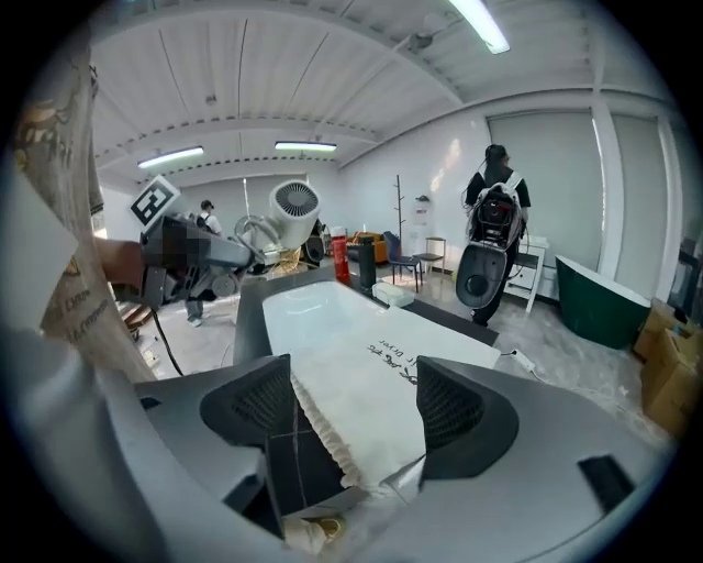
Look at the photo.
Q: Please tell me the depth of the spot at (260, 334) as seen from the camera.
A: 37 centimeters
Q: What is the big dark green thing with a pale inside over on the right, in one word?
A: Bathtub
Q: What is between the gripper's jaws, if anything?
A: A white cloth with writing
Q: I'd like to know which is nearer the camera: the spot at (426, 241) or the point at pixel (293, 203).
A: the point at pixel (293, 203)
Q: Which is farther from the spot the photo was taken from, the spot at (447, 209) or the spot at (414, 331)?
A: the spot at (447, 209)
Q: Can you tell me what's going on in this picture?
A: A fisheye view from a gripper shows a white cloth with handwriting near its jaws and a white basin beyond, in a bright room where two people are standing, one wearing a backpack of equipment.
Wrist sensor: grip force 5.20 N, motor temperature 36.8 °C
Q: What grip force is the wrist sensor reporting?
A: 5.20 N
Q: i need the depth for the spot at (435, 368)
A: 7 centimeters
